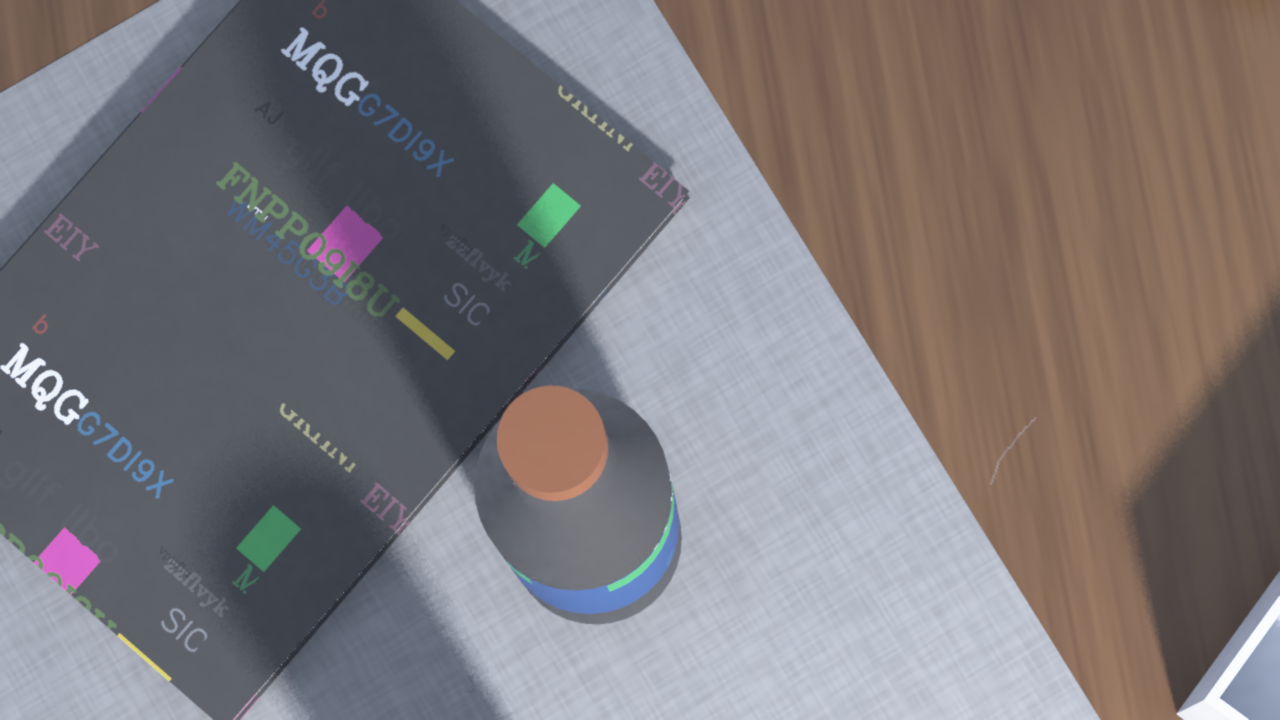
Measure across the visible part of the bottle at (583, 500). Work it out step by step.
Real span ≈ 5.8 cm
Opposite edges: (504, 557), (660, 446)
Span in the image = sqrt((660 - 504)^2 + (557 - 446)^2) = 191 px
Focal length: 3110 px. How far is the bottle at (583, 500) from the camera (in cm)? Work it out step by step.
Depth = focal length * real span / span in the image = 3110 * 5.8 / 191 = 94.4 cm
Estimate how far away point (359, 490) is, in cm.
108.2
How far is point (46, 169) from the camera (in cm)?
111.9
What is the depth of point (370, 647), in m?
1.084
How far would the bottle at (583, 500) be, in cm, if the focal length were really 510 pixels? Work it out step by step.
Depth = focal length * real span / span in the image = 510 * 5.8 / 191 = 15.5 cm
